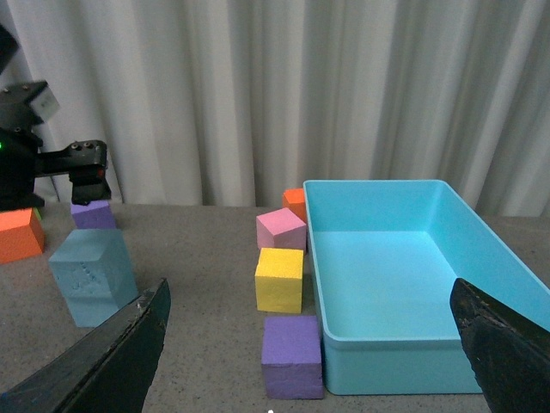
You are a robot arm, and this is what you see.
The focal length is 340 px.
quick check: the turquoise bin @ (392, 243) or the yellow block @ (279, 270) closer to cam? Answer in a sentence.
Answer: Weighing the turquoise bin @ (392, 243) against the yellow block @ (279, 270) for camera distance, the nearer is the yellow block.
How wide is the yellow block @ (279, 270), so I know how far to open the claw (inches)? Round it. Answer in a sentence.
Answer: The width across the yellow block @ (279, 270) works out to 2 in.
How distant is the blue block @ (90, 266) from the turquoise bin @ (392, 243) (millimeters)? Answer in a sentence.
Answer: From the turquoise bin @ (392, 243) to the blue block @ (90, 266) it is 463 mm.
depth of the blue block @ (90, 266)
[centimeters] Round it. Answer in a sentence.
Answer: From where the picture was taken, the blue block @ (90, 266) is about 38 cm away.
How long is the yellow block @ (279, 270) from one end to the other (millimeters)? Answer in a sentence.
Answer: A ruler laid along the yellow block @ (279, 270) would read about 83 mm.
